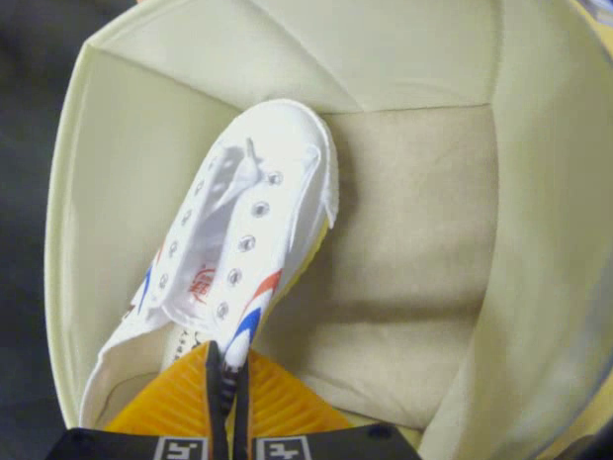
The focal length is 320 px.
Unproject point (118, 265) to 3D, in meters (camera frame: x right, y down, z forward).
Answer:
(-0.108, 0.025, 0.164)

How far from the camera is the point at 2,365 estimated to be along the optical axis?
0.346 metres

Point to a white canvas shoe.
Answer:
[236,223]

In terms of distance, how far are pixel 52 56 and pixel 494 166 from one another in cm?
71.0

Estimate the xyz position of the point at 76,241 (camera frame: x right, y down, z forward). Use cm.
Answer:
(-12.3, 0.8, 14.3)

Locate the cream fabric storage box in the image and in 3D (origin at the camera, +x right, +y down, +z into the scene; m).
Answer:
(409, 252), at (0.074, 0.018, 0.223)

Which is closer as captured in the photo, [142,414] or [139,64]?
[142,414]

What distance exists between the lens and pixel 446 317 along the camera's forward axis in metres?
0.217

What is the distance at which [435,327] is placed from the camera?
0.725ft

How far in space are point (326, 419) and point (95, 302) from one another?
0.476 feet

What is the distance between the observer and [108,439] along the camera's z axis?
0.055 m

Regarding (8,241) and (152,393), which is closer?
(152,393)

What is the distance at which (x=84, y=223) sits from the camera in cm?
14.6

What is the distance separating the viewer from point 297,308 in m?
0.266

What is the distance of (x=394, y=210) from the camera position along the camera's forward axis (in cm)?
22.2

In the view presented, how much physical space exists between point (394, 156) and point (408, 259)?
0.268 ft

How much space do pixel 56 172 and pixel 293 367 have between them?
26.2cm

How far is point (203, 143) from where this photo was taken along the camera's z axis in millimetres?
210

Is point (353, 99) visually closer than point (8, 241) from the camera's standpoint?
Yes
